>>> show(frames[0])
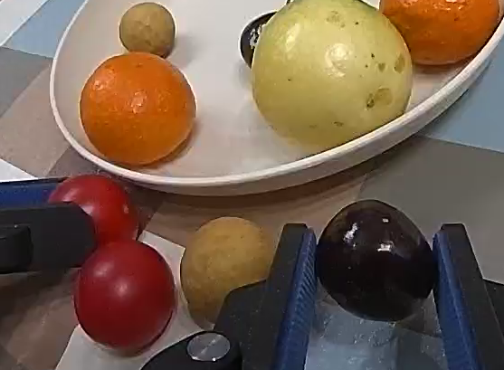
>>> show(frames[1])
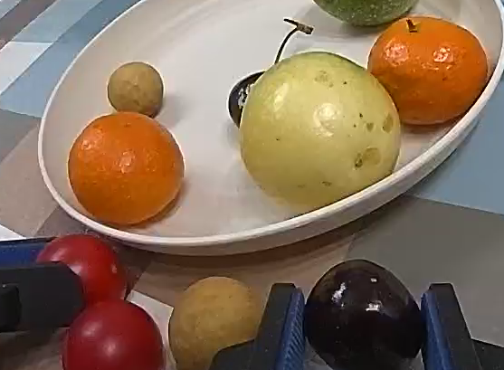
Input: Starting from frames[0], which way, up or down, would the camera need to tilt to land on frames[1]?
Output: up
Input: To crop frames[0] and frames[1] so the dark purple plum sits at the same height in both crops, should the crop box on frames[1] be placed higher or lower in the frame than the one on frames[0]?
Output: lower
